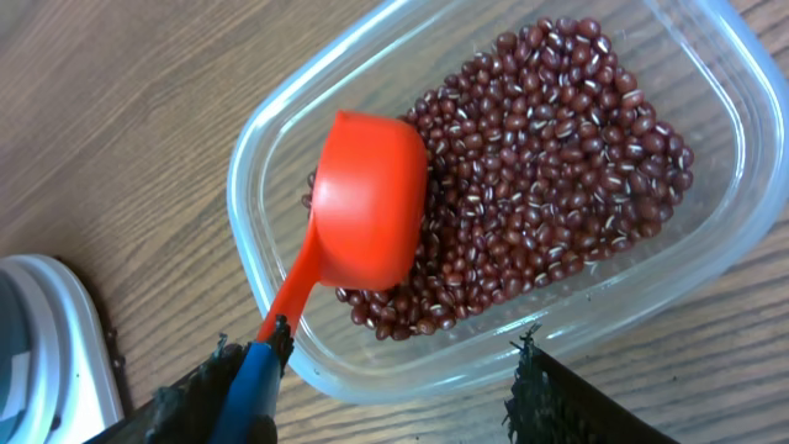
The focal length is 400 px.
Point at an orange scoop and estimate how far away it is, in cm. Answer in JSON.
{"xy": [371, 178], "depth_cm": 13.2}
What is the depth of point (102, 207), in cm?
28.9
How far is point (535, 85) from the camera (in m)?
0.148
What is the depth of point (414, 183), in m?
0.140
